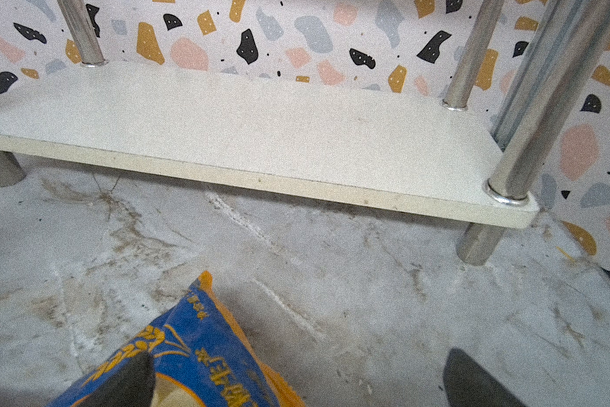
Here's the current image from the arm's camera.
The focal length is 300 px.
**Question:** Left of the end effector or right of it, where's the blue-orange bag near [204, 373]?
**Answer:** The answer is left.

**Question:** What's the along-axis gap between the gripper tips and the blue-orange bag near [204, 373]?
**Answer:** 0.020 meters.

